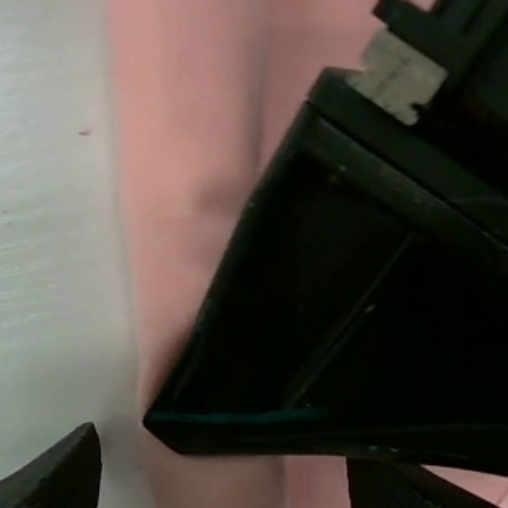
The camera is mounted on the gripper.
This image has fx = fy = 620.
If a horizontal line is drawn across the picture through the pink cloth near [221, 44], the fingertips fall below it.
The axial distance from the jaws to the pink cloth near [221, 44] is 0.058 m.
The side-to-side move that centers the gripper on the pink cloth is 0.001 m right.
